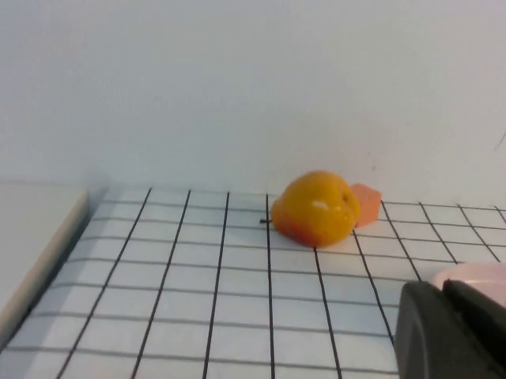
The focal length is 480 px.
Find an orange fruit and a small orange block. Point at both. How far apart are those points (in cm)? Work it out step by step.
Orange fruit: at (315, 208), depth ≈ 47.1 cm
Small orange block: at (365, 203), depth ≈ 53.7 cm
Difference across the image ≈ 6.5 cm
Depth difference = 53.7 − 47.1 = 6.6 cm
Total distance = √(difference across the image² + depth difference²) = √(6.5² + 6.6²) = 9.3 cm
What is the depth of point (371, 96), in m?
0.545
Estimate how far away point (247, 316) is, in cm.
39.8
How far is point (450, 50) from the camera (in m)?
0.522
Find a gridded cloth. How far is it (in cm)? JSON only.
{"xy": [198, 300], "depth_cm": 41.2}
